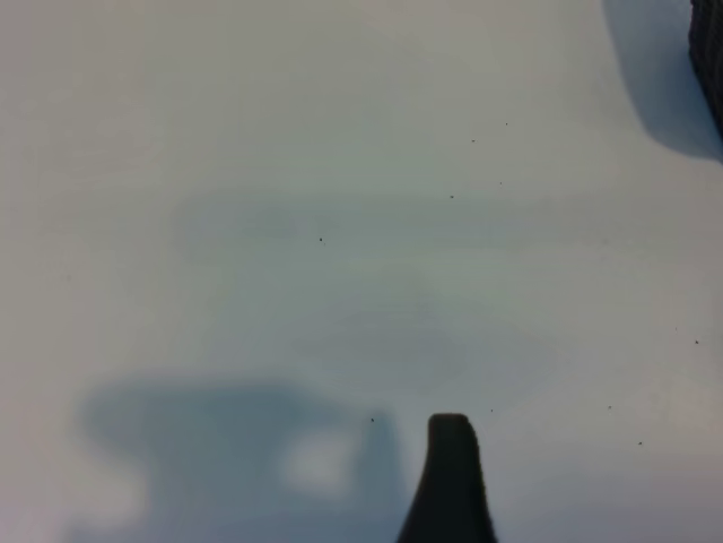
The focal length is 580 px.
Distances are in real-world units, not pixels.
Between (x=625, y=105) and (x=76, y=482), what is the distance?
0.40 meters

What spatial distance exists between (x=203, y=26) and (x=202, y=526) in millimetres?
343

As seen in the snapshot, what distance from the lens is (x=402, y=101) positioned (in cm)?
40.3

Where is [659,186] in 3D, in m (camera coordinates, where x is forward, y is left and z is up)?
(0.370, -0.183, 0.044)

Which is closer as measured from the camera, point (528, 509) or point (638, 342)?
point (528, 509)

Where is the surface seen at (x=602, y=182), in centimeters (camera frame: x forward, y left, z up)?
(37.1, -14.8, 4.7)

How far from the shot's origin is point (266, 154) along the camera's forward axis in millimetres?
379

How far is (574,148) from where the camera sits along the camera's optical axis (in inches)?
15.15

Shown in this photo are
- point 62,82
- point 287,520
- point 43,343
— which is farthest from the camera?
point 62,82

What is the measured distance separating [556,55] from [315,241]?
0.758 ft

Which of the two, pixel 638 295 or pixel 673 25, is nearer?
pixel 638 295

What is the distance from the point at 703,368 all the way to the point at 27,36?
1.612ft

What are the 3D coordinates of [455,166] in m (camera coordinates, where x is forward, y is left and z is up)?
(0.376, -0.056, 0.058)

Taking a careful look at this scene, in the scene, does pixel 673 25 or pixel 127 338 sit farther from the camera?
pixel 673 25

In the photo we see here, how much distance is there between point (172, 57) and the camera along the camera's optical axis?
42.1 centimetres

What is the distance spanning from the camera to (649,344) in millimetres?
317

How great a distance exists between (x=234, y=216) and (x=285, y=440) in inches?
5.43

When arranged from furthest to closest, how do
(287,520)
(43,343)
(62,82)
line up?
1. (62,82)
2. (43,343)
3. (287,520)

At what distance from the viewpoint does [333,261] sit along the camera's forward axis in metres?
0.34

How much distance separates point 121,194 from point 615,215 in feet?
0.99

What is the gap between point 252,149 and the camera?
0.38 metres

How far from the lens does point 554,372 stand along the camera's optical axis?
1.012 ft

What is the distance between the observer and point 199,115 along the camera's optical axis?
394 millimetres
